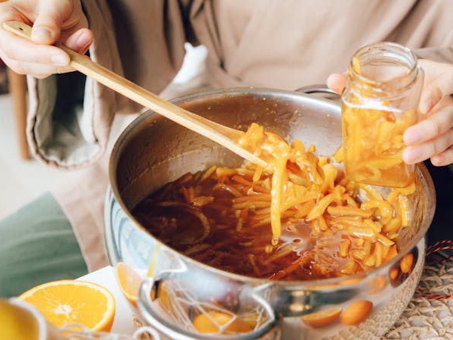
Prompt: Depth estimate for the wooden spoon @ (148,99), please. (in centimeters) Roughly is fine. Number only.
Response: 70

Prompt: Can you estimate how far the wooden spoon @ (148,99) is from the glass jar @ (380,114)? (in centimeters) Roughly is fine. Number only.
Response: 18

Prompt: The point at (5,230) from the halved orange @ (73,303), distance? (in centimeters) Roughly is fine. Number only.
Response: 27

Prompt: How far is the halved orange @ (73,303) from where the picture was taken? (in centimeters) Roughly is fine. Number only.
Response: 66

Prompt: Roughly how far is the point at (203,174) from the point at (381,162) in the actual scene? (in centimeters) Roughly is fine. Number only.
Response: 18

